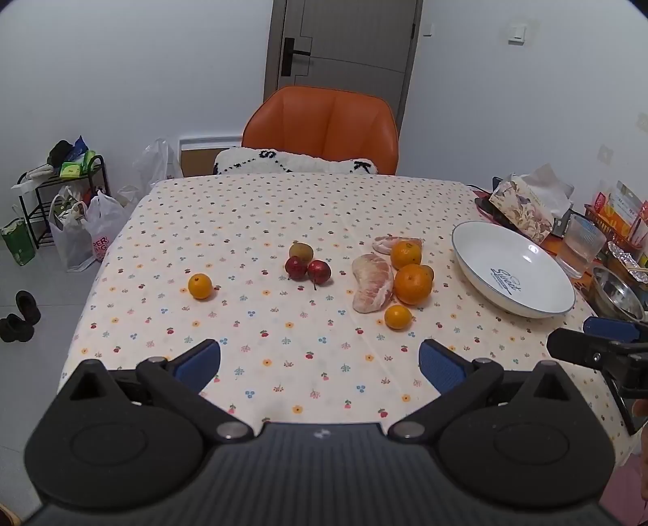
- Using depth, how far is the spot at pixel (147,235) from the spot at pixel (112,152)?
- 160.8 centimeters or so.
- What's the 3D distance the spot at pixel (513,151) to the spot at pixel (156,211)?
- About 125.2 centimeters apart.
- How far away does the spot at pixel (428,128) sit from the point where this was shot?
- The spot at pixel (428,128) sits about 151.1 centimeters away.
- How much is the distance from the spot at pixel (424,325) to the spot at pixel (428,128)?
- About 157.6 centimeters.
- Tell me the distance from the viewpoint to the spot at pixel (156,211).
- Close to 41.9 centimeters.
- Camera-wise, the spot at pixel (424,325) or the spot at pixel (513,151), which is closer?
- The spot at pixel (424,325) is the nearer one.
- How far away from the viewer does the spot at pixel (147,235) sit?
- The depth is 36.5 centimeters.
